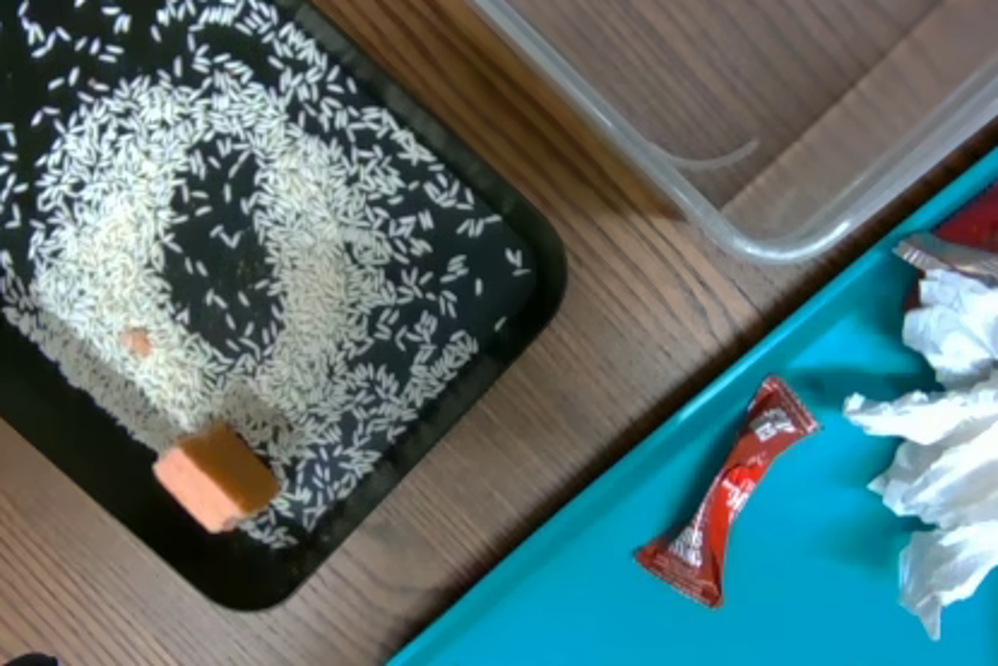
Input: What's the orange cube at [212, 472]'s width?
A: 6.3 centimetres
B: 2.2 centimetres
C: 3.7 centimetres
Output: C
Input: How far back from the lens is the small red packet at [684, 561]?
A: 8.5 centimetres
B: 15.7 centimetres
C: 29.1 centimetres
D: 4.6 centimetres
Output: C
